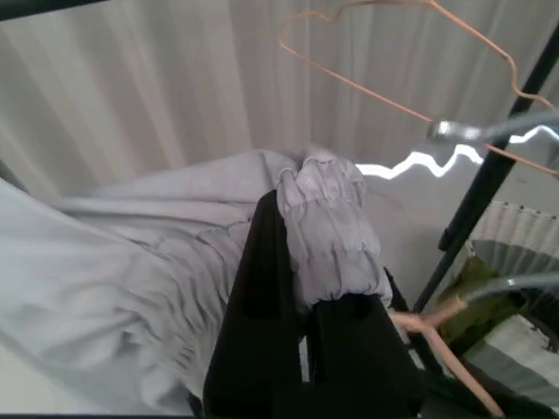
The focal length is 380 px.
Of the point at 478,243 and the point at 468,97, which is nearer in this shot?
the point at 478,243

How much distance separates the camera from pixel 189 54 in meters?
1.00

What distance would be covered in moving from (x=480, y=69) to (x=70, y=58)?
1287 millimetres

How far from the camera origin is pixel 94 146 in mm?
1135

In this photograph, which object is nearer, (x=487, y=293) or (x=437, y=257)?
(x=487, y=293)

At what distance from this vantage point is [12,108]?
960 mm

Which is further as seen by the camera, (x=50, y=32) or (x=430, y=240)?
(x=430, y=240)

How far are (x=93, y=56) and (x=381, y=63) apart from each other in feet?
2.75

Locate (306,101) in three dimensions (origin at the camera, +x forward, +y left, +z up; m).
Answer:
(1.214, -0.090, 0.345)

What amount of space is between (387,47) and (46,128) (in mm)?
1039

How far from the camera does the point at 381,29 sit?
3.641 ft

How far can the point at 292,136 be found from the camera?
1.33 meters

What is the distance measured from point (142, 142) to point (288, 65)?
0.51 meters

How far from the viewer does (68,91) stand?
0.98m

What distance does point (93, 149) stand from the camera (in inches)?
45.10

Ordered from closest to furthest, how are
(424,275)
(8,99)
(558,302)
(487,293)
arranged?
(487,293) → (8,99) → (558,302) → (424,275)

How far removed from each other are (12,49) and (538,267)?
4.829 feet

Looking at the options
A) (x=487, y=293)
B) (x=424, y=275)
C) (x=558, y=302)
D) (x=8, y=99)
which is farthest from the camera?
(x=424, y=275)

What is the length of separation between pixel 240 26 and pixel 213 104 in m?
0.25

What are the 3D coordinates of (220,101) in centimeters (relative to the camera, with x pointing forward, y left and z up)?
(114.5, 17.7, 32.9)

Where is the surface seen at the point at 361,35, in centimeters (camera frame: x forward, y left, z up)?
(109.6, -23.8, 50.2)

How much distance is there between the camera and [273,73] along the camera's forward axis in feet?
3.68

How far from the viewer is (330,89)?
121.5 centimetres
